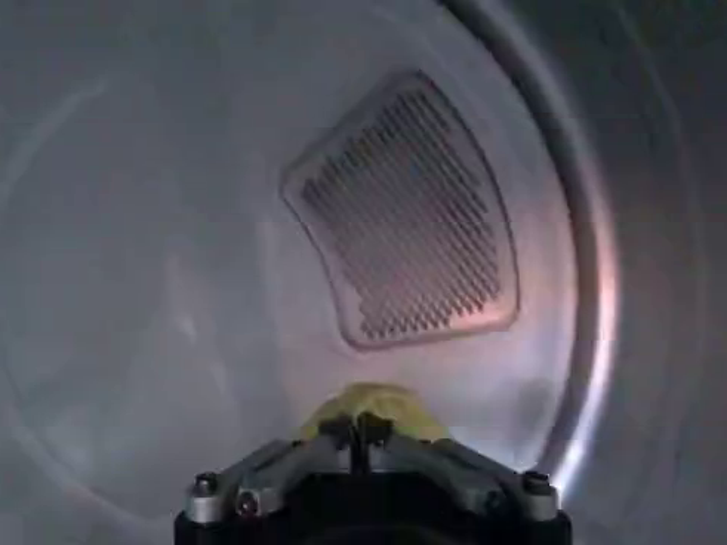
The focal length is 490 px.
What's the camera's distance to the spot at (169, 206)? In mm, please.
About 388 mm.

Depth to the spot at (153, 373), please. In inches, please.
Roughly 15.8 in.

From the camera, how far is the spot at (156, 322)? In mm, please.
The camera is 400 mm from the spot at (156, 322).

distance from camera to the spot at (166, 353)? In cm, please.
Somewhere near 40.3 cm.

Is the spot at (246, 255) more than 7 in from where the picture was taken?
Yes

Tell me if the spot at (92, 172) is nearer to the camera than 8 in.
No

